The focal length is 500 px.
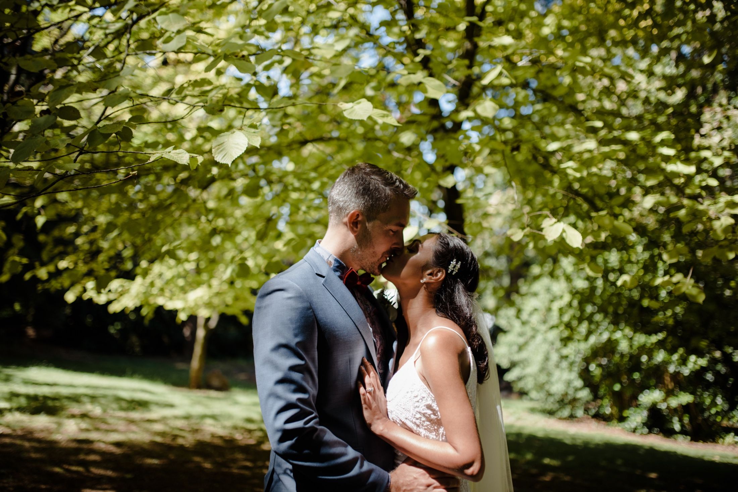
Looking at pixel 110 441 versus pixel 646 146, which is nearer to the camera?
pixel 646 146

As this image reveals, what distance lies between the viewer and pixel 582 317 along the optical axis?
17.6ft

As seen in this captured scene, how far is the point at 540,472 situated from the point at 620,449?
276cm

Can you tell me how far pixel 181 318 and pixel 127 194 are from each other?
9.58 feet

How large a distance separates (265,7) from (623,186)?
11.6ft

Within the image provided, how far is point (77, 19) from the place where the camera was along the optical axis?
376 centimetres

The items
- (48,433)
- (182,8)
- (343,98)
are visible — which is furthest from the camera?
(48,433)

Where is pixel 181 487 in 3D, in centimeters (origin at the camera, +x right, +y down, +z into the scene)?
(-212, 272, 561)

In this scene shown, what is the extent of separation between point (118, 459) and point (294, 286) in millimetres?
6021

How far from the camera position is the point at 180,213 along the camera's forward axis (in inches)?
179

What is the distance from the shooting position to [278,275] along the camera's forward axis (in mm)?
2068

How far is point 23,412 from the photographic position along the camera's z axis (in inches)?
328

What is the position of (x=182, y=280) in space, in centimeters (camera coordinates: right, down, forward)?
(-222, 41, 594)

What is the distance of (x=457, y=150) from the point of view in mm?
4145

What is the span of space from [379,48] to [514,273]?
56.1 ft

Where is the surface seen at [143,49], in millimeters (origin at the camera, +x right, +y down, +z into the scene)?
(-1445, -1259, 3182)

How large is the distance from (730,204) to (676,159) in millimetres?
575

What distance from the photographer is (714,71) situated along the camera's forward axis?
470cm

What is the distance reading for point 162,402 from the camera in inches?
421

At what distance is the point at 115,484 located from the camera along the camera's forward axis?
5.50 meters

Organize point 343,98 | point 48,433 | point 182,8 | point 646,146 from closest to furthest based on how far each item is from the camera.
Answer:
1. point 182,8
2. point 646,146
3. point 343,98
4. point 48,433

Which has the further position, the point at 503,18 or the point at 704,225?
the point at 503,18

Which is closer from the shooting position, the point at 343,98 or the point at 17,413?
the point at 343,98
